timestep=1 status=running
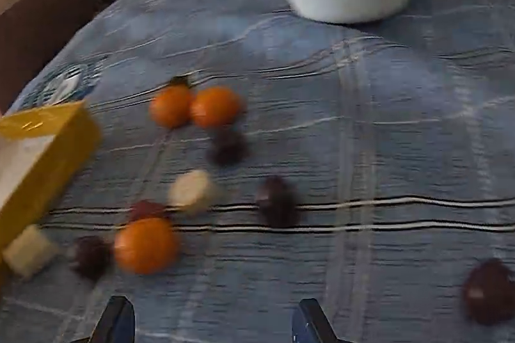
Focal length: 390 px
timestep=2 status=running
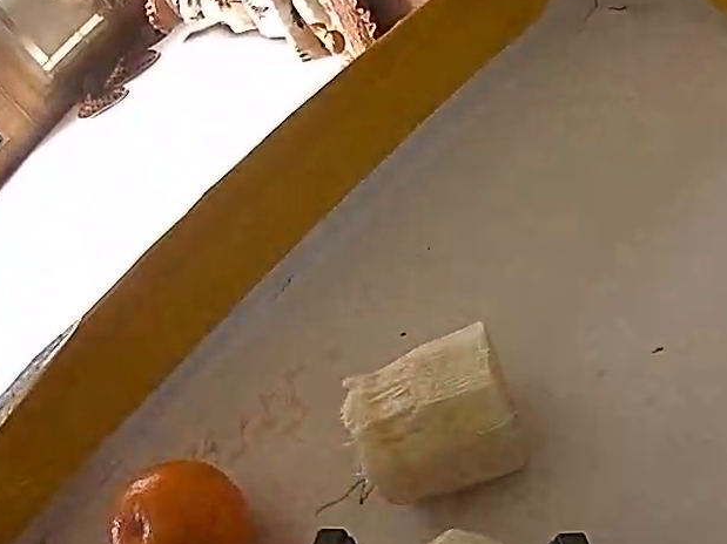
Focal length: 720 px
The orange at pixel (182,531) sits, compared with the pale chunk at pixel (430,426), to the left in the photo.
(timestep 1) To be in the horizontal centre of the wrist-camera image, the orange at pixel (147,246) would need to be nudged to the right.
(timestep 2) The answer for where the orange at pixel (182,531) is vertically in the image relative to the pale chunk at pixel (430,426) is down.
